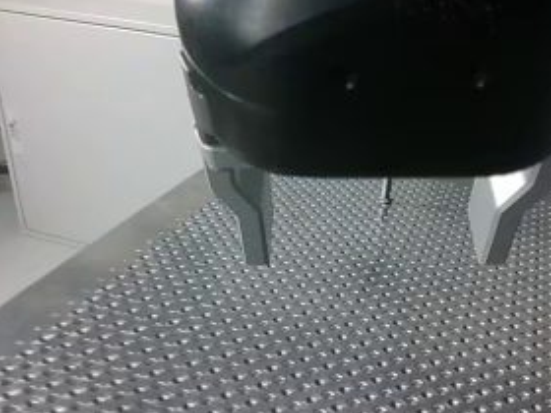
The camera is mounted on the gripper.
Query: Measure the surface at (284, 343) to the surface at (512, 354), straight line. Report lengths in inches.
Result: Approx. 7.7 inches.
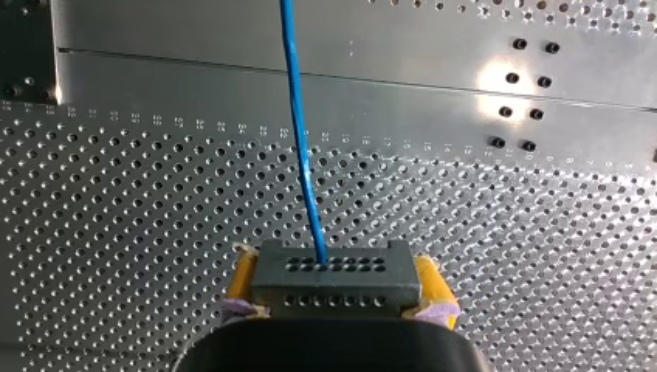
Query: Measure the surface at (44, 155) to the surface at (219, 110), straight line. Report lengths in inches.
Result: Approx. 7.0 inches.
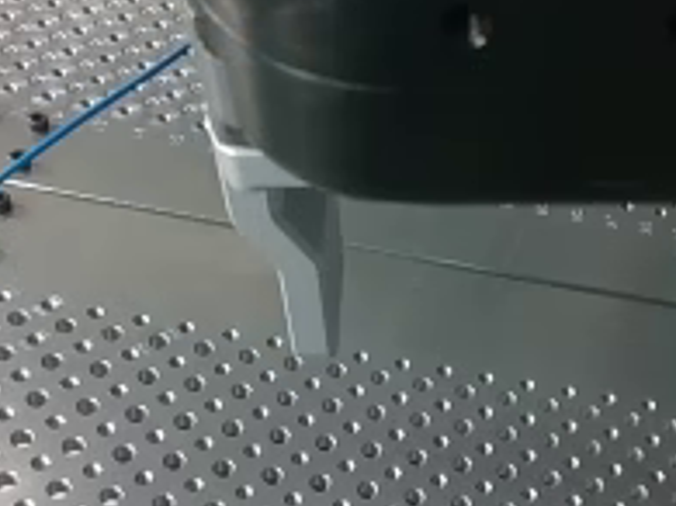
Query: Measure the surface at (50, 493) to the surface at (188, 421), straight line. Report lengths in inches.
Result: Approx. 2.4 inches.
